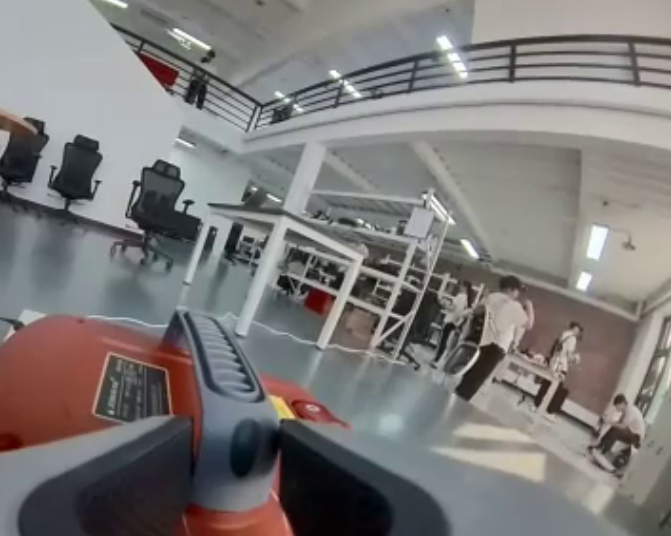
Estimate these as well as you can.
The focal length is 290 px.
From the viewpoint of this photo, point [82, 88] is 2.27 meters away.
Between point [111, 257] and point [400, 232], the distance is 2.72 meters.
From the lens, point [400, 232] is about 3.05 meters away.
